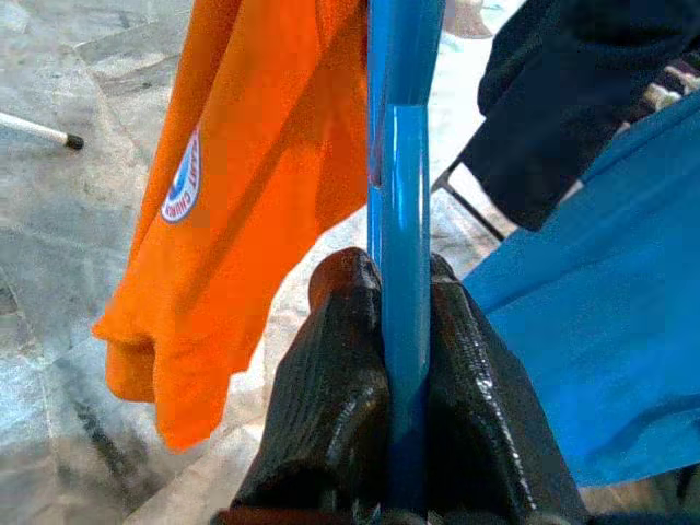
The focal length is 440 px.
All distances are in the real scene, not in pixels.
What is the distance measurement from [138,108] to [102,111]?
0.08m

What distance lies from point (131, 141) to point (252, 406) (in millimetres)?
634

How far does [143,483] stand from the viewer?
66.3 cm

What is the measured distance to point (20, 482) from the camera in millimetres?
617

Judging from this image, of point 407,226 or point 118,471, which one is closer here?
point 407,226

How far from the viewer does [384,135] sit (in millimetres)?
66

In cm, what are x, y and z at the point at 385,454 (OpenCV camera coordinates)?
(0.5, 2.7, 6.1)

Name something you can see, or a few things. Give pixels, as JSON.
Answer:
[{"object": "blue hanger bar", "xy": [400, 218]}, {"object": "round logo", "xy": [181, 186]}]

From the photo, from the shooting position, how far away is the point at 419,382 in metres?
0.06

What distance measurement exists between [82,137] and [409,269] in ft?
3.54

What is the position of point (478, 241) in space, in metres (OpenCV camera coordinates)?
(0.345, -0.046, 1.195)

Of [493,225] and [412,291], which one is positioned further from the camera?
[493,225]

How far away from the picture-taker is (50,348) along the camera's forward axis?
0.71 metres

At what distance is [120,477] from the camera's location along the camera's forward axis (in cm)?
65.7

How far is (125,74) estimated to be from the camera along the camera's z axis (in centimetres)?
107.7

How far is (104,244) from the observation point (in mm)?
829

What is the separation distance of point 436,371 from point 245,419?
763 mm

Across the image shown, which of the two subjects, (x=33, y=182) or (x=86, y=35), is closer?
(x=33, y=182)
